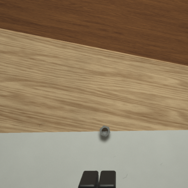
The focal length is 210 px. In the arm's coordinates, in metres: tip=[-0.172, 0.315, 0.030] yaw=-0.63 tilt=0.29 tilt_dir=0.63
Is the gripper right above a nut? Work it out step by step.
Nut: pixel (107, 128)
Going straight down, the gripper lands at: (99, 158)
Offset right in the image ≈ 0.007 m
Offset up in the image ≈ 0.028 m
Image right, in the arm's axes = (cos(yaw), sin(yaw)) = (cos(-0.63), sin(-0.63)) = (0.808, -0.589)
Image up, in the arm's axes = (-sin(yaw), cos(yaw)) = (0.589, 0.808)
Move = offset right × image right + offset up × image up = 0.007 × (0.808, -0.589) + 0.028 × (0.589, 0.808) = (0.022, 0.019) m
Goal = tip + move = (-0.172, 0.315) + (0.022, 0.019) = (-0.150, 0.334) m
Distance to move = √(0.022² + 0.019²) = 0.029 m
Lined up (within 0.02 m)? 0.029 ≥ 0.02, so no
